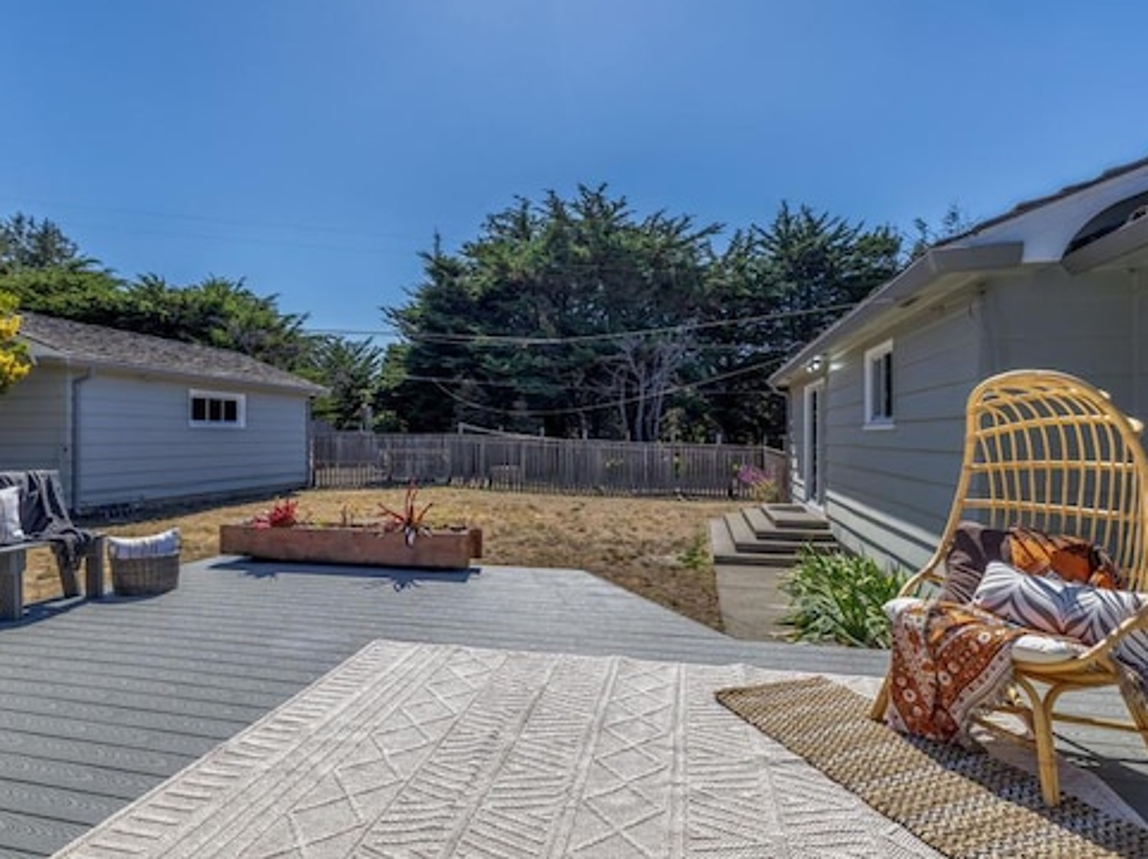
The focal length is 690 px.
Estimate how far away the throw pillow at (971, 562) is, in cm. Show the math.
Edge pixels: (986, 525), (963, 603)
Actual span ≈ 36.0 cm
Span in pixels = sqrt((986 - 963)^2 + (603 - 525)^2) = 81 px
Depth = focal length * actual span / span in pixels = 690 * 36.0 / 81 = 306.7 cm
